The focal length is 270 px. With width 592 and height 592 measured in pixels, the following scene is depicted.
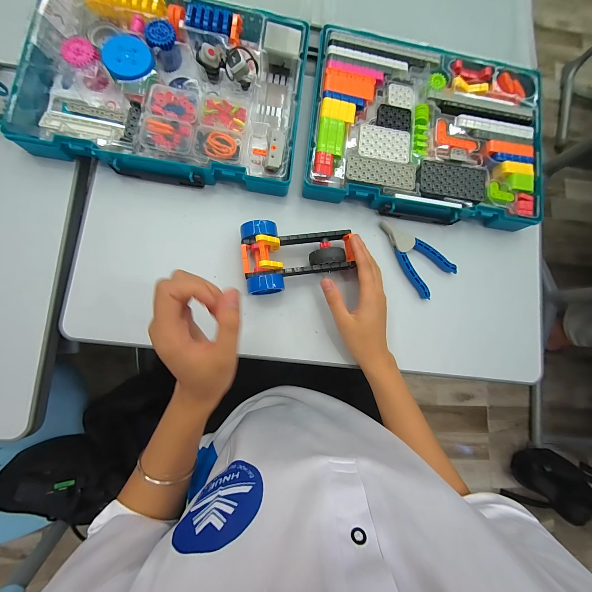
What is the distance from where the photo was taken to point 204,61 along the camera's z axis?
373mm

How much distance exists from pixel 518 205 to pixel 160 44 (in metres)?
0.57

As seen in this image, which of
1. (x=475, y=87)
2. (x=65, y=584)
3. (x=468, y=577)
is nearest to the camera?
(x=468, y=577)

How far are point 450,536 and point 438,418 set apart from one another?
3.329ft

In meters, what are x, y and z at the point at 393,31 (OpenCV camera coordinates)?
(0.241, -0.654, 0.658)

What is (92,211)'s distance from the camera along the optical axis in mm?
366

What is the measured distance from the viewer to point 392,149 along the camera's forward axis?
1.260 feet

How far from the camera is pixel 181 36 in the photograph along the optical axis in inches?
15.37

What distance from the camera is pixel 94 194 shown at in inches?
14.49

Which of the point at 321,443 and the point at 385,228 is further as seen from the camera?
the point at 385,228

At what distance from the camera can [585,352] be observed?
1.18 metres

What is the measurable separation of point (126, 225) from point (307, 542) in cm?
40.6

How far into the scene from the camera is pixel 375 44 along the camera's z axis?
397 mm

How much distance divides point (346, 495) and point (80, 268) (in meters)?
0.41

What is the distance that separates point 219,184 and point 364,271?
0.24 meters

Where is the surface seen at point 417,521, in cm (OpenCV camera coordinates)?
(9.0, 16.7, 19.8)

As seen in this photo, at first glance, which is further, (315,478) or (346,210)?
(346,210)

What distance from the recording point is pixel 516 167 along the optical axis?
0.40 meters

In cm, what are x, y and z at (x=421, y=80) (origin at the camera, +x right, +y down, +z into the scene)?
(19.1, -32.8, 40.4)

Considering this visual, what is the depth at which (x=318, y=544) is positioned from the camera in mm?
180

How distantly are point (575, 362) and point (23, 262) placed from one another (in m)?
1.92

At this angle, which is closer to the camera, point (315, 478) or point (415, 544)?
point (415, 544)

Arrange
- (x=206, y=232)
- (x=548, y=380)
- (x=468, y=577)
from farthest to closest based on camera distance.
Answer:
1. (x=548, y=380)
2. (x=206, y=232)
3. (x=468, y=577)
